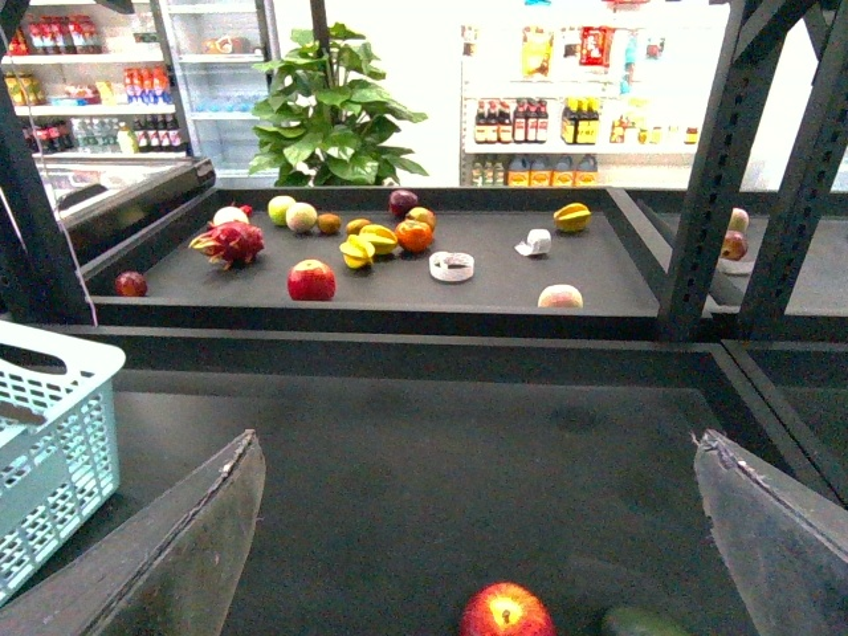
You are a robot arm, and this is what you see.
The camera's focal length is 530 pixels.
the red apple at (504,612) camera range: 454 millimetres
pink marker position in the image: No pink marker in this image
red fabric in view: N
